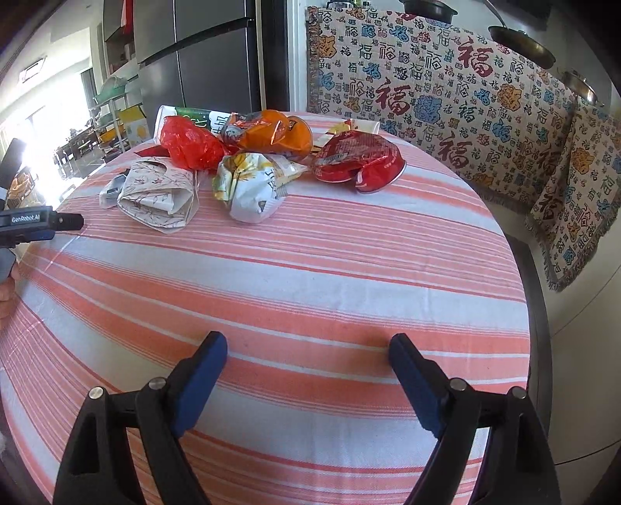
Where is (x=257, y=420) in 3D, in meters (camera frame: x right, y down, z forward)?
(-0.021, 0.065, 0.085)

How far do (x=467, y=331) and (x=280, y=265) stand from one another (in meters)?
0.118

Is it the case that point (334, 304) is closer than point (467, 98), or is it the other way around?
point (334, 304)

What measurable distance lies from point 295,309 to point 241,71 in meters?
0.891

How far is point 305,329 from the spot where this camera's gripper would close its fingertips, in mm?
16

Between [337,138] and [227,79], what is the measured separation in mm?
796

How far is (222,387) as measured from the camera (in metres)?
0.094

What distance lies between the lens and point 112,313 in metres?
0.114

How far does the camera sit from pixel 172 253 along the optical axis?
0.148 m

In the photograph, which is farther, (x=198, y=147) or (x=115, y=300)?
(x=198, y=147)

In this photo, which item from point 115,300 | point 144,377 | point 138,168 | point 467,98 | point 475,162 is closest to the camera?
point 144,377

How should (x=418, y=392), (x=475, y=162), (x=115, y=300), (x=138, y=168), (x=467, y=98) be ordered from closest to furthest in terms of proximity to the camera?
1. (x=418, y=392)
2. (x=115, y=300)
3. (x=138, y=168)
4. (x=467, y=98)
5. (x=475, y=162)

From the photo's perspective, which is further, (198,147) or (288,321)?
(198,147)

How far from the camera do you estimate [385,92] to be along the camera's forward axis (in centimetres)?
54.3

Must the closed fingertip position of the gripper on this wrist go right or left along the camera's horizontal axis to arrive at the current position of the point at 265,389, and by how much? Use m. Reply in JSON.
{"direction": "left", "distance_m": 0.019}

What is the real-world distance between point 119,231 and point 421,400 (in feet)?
0.803

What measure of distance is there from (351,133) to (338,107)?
1.963ft

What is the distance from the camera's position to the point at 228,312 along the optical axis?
0.120 metres

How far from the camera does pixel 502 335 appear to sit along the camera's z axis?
10.6cm

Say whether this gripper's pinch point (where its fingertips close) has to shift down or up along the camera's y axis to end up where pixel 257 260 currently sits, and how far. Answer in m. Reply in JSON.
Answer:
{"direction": "up", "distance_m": 0.041}

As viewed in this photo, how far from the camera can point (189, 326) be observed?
0.372 feet

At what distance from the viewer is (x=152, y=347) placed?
103mm

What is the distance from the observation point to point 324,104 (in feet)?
2.132

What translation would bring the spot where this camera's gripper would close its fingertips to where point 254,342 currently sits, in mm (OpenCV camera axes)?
(-26, 0, -20)

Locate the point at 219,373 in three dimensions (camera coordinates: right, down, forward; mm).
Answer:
(-38, 46, 93)

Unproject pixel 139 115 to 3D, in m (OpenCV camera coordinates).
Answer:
(-1.018, -0.925, 0.962)

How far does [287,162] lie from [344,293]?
0.402 feet
